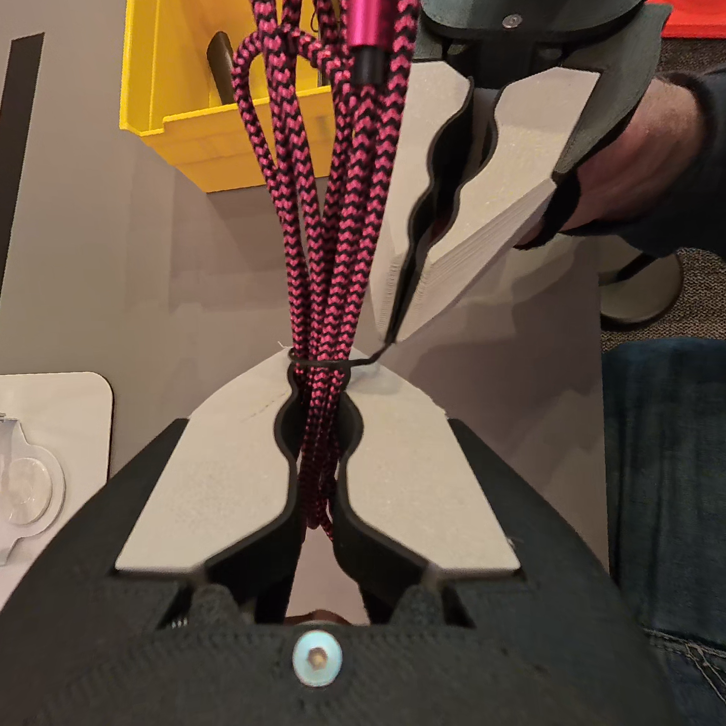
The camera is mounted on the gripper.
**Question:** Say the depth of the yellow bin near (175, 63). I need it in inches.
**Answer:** 14 inches

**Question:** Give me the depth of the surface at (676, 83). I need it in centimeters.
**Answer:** 22 centimeters

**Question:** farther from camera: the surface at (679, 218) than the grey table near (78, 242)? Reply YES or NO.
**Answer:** NO

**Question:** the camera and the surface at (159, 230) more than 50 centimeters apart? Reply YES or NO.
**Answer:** NO

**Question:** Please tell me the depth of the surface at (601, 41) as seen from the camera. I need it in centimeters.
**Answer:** 14 centimeters

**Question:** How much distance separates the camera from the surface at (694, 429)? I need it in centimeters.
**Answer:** 34 centimeters

